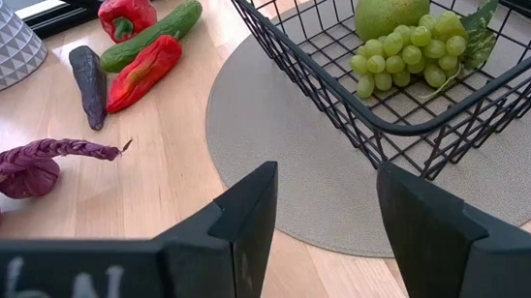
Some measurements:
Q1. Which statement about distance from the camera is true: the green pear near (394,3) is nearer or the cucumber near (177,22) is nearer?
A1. the green pear is nearer

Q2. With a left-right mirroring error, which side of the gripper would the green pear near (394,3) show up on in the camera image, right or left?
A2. left

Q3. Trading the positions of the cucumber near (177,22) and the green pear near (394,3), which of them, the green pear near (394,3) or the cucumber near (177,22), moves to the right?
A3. the cucumber

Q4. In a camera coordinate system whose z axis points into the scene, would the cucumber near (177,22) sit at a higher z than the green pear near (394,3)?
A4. yes

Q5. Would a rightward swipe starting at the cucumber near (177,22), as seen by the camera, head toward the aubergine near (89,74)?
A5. no

